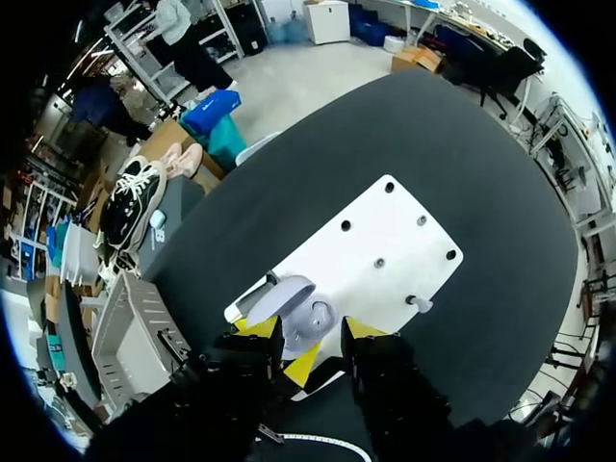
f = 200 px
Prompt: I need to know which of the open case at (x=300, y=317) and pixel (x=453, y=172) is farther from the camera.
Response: Out of the open case at (x=300, y=317) and pixel (x=453, y=172), the one further from the camera is pixel (x=453, y=172).

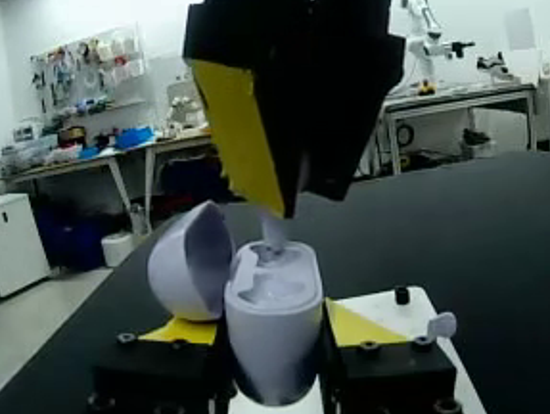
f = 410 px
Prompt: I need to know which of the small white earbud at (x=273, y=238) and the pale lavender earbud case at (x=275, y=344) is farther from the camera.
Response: Out of the small white earbud at (x=273, y=238) and the pale lavender earbud case at (x=275, y=344), the one further from the camera is the small white earbud.

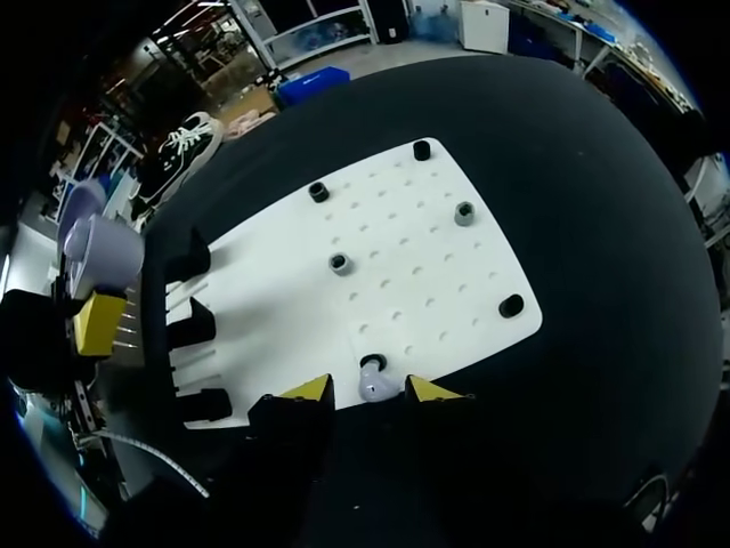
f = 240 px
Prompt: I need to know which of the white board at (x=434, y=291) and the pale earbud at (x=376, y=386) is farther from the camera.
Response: Out of the white board at (x=434, y=291) and the pale earbud at (x=376, y=386), the one further from the camera is the white board.

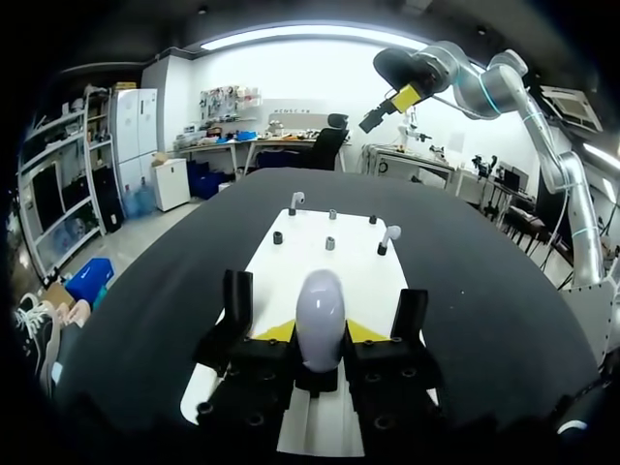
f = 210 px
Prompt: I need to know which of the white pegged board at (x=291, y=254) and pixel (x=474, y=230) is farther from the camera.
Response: Out of the white pegged board at (x=291, y=254) and pixel (x=474, y=230), the one further from the camera is pixel (x=474, y=230).

